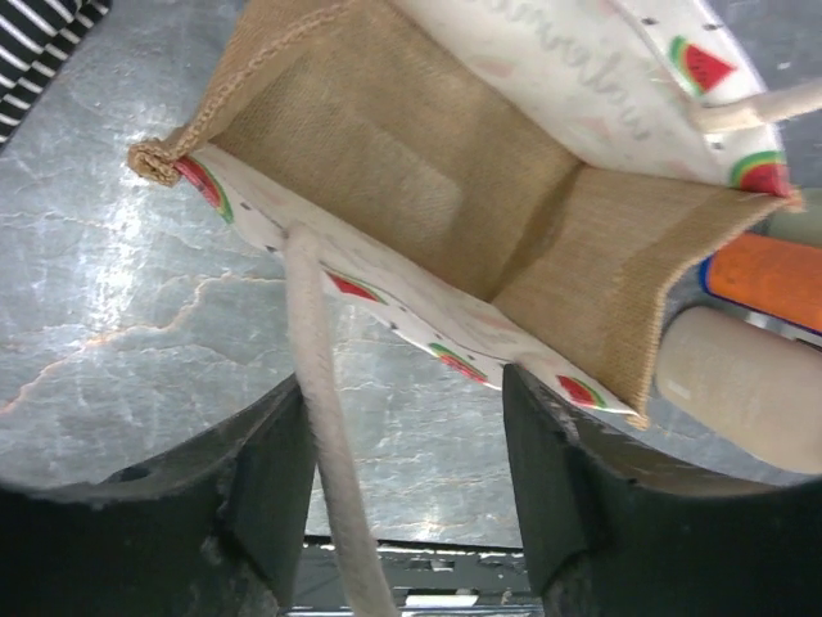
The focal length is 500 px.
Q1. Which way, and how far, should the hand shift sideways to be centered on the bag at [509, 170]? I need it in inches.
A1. Right by 2.4 in.

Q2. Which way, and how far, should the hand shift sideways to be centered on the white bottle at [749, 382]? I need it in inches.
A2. Right by 9.3 in.

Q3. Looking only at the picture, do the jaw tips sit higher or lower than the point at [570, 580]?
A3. Higher.

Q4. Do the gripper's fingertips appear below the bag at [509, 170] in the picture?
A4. Yes.

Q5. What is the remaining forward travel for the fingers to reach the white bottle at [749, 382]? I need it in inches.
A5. 3.9 in.

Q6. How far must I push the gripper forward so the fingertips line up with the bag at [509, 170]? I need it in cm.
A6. 18.9 cm.

